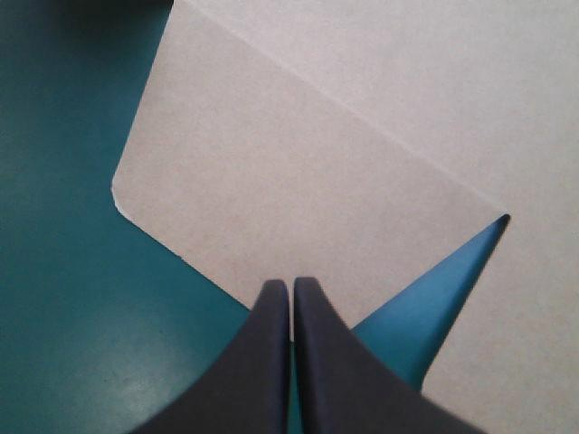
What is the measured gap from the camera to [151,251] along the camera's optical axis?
0.190m

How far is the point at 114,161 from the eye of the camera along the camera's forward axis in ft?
0.639

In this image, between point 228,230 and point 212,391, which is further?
point 228,230

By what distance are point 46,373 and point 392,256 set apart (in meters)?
0.149

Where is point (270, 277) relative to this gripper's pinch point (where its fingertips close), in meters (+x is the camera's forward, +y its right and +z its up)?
(0.066, -0.008, -0.003)

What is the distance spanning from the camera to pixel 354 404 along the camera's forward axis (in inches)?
2.53

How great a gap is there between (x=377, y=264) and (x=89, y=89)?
14.6 cm

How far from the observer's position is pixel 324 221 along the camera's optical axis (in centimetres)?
18.6

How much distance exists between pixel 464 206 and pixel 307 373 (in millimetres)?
126

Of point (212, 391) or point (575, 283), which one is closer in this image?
point (212, 391)

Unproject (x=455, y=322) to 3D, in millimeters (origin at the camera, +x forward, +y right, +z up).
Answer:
(182, 68, -52)

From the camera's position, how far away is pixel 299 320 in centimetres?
9.5

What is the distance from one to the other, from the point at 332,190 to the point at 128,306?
0.098m

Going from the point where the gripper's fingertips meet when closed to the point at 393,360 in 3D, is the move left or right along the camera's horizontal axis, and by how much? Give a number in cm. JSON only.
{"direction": "right", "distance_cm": 4.2}

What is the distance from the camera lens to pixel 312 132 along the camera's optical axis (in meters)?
0.188

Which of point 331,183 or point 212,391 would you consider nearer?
point 212,391

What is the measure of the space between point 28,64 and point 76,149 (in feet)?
0.147

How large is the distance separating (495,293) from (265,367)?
139 millimetres

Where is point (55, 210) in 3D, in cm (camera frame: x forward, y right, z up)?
(19.2, -9.8, -0.7)

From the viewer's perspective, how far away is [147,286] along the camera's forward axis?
188 mm

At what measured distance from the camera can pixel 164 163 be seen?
0.633 ft

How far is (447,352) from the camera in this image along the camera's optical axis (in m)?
0.182

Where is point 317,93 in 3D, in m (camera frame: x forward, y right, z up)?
(0.188, 0.013, 0.043)

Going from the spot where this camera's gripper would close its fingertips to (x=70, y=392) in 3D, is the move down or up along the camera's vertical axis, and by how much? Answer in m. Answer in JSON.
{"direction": "down", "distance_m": 0.049}

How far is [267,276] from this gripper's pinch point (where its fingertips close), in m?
0.067
